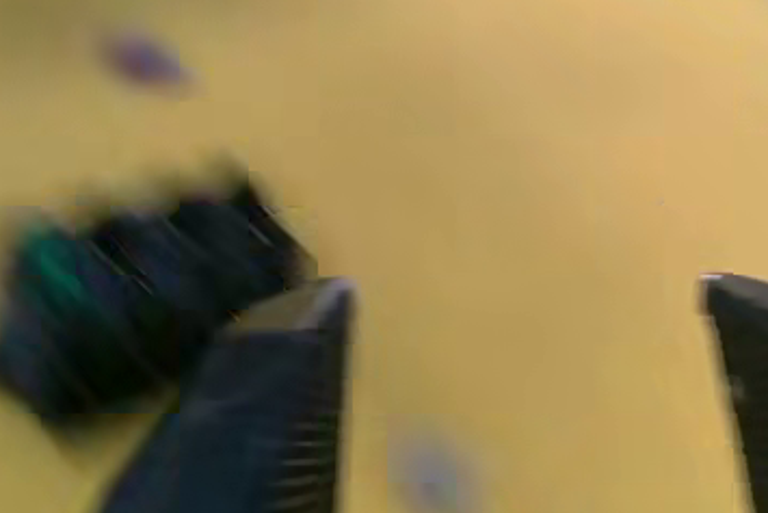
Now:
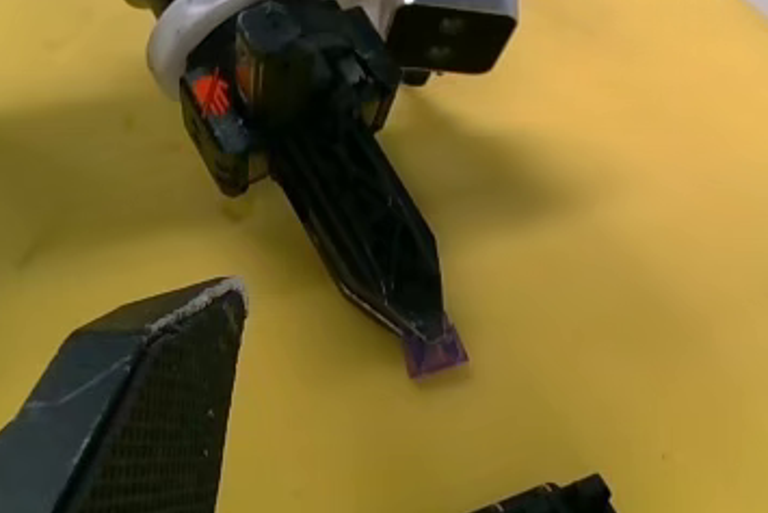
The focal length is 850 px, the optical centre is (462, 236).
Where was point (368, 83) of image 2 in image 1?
moved
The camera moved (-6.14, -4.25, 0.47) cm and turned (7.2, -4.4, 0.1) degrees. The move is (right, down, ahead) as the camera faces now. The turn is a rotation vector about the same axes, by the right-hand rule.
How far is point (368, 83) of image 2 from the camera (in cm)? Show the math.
In image 1: it moved, so can't triangulate
Depth by eye ~ 23.8 cm
